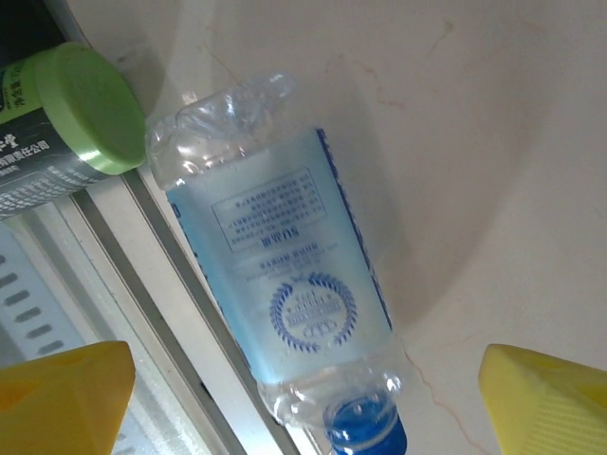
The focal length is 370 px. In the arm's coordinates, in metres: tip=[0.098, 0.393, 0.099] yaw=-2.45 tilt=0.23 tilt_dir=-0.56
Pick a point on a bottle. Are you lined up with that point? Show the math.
Bottle: at (285, 285)
Spot straight below the gripper: (313, 309)
Error right in the picture ≈ -0.009 m
Error up in the picture ≈ 0.008 m
Picture right, in the arm's axes = (cos(yaw), sin(yaw)) = (cos(-2.45), sin(-2.45)) = (-0.770, -0.638)
Picture up, in the arm's axes = (-sin(yaw), cos(yaw)) = (0.638, -0.770)
Move = error right · picture right + error up · picture up = -0.009 · (-0.770, -0.638) + 0.008 · (0.638, -0.770) = (0.012, 0.000) m
New position = tip + move = (0.098, 0.393) + (0.012, 0.000) = (0.110, 0.393) m
Distance to move = √(0.012² + 0.000²) = 0.012 m
Lined up (within 0.02 m)? 0.012 < 0.02, so yes
